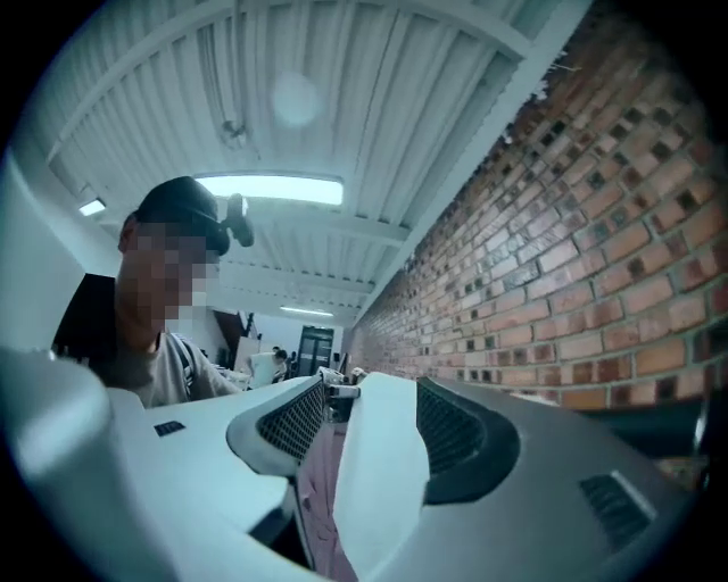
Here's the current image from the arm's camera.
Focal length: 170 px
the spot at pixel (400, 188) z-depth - 1.31m
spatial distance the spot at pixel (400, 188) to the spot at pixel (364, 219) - 0.49m
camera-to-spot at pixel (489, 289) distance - 0.56m
